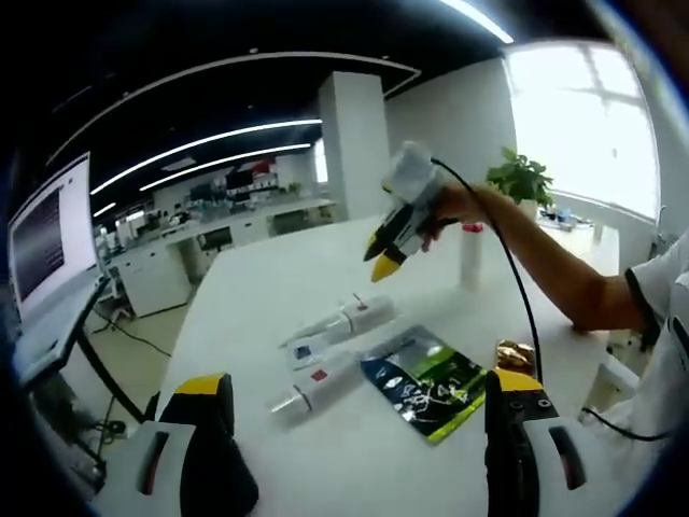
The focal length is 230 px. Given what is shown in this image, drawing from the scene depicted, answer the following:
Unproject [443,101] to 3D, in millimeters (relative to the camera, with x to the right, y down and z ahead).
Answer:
(1210, -2330, 2319)

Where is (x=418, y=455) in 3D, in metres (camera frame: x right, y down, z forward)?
(0.059, 0.171, 0.156)

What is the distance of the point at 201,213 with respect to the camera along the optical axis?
12.987 feet

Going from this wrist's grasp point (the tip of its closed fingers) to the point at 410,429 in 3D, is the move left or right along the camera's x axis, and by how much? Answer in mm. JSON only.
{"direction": "right", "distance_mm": 59}

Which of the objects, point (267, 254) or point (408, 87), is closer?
point (267, 254)

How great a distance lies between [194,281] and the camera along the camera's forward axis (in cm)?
243.8

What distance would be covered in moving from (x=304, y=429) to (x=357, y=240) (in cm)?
67.8

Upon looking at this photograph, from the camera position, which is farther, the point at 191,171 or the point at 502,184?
the point at 191,171

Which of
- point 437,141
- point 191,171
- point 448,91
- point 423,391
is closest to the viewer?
point 423,391

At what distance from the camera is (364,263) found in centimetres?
60.8

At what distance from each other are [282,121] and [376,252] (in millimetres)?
4760

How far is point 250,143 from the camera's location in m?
4.14

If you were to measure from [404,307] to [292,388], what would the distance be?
0.793 ft

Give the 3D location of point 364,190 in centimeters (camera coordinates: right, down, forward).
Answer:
(12.6, -106.9, 286.6)

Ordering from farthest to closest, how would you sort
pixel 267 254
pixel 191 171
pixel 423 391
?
1. pixel 191 171
2. pixel 267 254
3. pixel 423 391

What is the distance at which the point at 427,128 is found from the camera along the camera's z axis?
9.085 feet

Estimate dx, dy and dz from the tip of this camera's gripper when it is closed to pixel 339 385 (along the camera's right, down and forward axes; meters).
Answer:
(-0.015, 0.081, 0.118)

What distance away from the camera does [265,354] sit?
0.31 meters

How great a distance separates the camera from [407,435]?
17.9 centimetres

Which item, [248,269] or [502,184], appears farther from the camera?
[502,184]

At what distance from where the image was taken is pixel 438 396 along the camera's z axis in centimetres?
21.3

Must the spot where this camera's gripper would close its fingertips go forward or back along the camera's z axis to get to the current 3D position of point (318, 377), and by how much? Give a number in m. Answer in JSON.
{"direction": "forward", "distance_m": 0.110}

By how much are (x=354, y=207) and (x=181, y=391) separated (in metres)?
2.96

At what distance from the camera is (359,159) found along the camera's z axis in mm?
2698

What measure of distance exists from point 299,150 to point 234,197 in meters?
1.86

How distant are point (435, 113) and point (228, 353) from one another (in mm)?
3516

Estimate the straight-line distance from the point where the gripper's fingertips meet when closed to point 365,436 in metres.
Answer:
0.13
